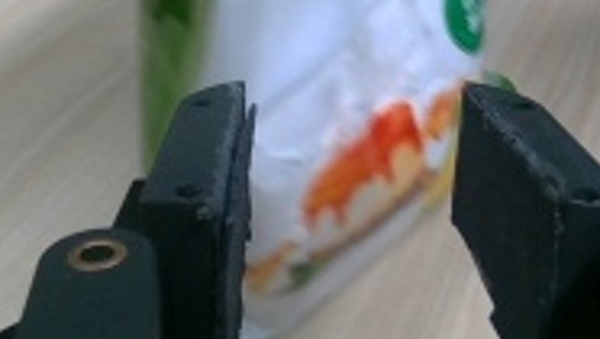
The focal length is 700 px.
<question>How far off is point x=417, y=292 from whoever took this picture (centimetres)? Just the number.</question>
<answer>21.4</answer>
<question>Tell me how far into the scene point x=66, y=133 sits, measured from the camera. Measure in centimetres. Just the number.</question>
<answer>24.2</answer>
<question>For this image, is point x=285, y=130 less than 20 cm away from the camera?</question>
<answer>yes</answer>
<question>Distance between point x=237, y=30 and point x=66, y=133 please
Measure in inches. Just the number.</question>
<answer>4.5</answer>
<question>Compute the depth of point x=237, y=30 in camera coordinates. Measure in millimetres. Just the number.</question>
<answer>152</answer>
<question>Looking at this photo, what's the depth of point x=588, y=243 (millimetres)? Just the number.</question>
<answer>75</answer>
